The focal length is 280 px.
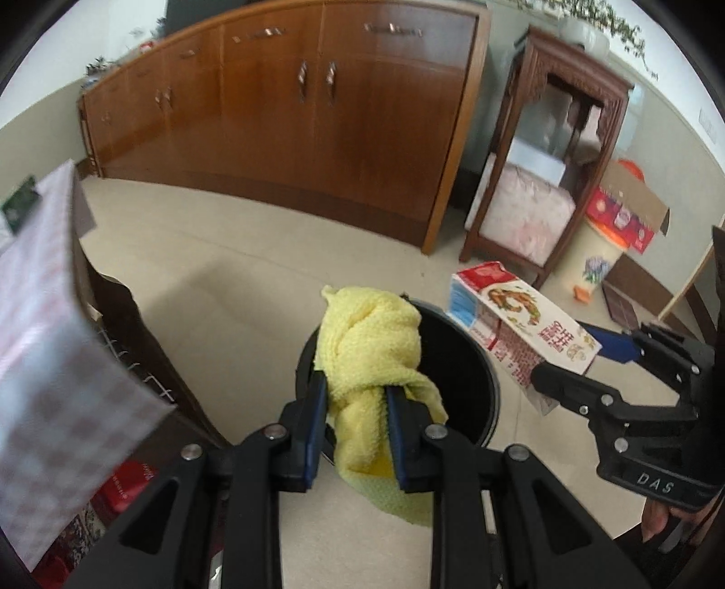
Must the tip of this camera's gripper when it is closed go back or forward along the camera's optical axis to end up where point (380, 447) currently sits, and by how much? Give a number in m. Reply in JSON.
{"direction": "back", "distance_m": 0.032}

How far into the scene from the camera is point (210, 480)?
62 mm

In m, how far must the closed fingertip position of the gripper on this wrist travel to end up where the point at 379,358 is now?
0.028

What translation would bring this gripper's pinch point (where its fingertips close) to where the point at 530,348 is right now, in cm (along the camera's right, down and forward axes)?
(9.8, -1.3, 0.0)

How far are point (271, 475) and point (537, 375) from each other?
5.31 inches

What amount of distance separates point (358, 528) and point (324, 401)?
425mm

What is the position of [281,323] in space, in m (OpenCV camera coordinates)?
(-0.168, 0.032, 0.620)

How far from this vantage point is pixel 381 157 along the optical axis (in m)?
0.669

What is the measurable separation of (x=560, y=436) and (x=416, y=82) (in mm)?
913

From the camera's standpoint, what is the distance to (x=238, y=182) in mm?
910

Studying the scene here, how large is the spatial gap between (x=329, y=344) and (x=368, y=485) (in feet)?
0.205

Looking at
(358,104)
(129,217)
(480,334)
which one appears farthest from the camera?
(129,217)

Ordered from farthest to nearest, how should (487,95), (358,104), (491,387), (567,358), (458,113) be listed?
(487,95) > (358,104) > (458,113) > (491,387) > (567,358)

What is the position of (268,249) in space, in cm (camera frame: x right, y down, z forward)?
(-25.3, -17.6, 78.2)

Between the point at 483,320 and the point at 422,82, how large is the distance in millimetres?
631

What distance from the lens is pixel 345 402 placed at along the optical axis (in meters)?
0.110

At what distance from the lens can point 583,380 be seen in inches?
3.91

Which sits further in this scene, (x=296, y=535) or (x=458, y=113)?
(x=458, y=113)

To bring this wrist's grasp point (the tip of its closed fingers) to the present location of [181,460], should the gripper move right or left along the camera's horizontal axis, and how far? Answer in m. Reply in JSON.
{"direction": "left", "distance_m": 0.050}

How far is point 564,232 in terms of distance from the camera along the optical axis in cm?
61.1

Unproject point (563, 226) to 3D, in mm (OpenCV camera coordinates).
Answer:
(609, -241, 608)

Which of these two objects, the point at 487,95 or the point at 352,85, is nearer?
the point at 352,85

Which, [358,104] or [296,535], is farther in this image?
[358,104]

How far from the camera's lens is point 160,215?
893mm

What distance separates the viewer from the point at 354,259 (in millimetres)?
787

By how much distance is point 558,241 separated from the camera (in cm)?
64.3

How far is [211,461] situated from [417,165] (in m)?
0.750
